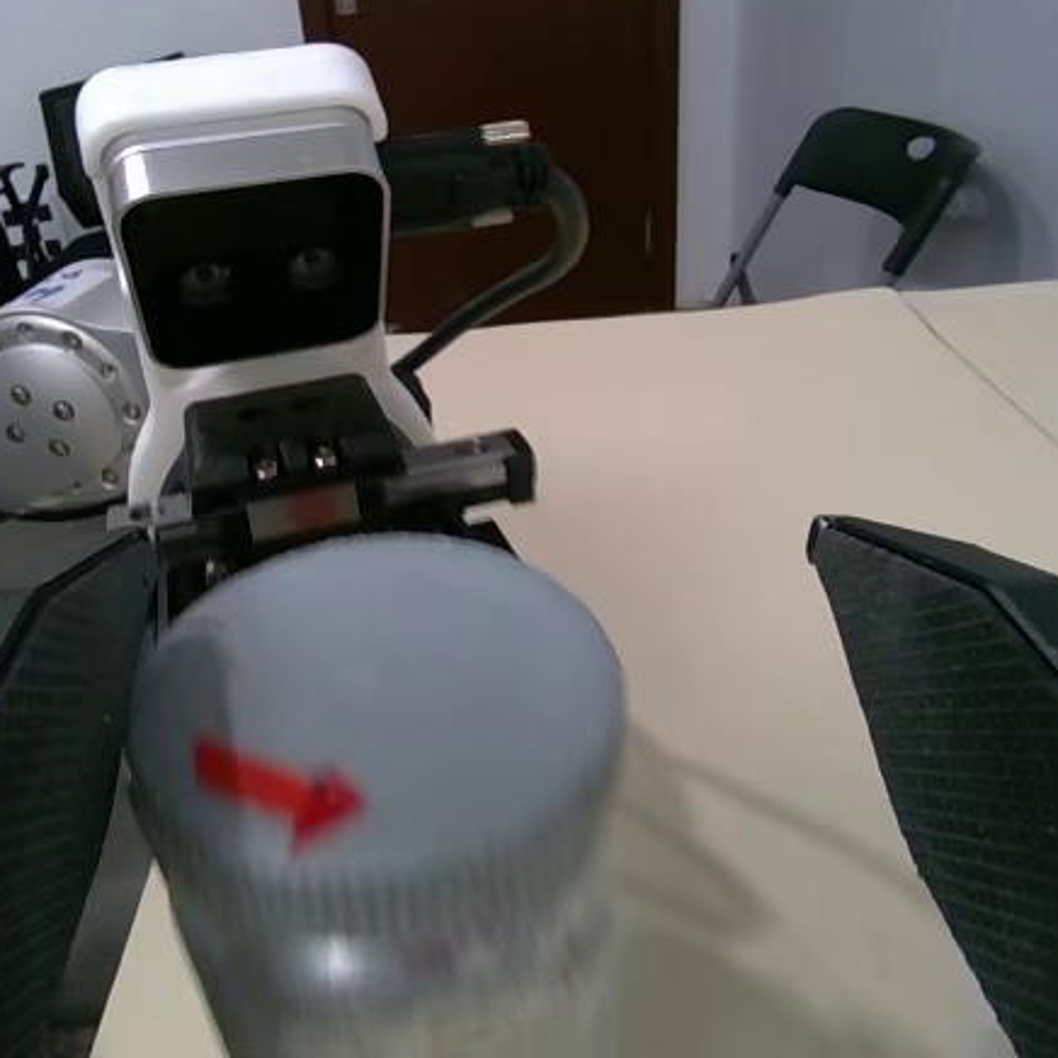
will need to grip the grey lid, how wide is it approximately 4.6 centimetres
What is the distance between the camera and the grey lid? approximately 9.1 centimetres
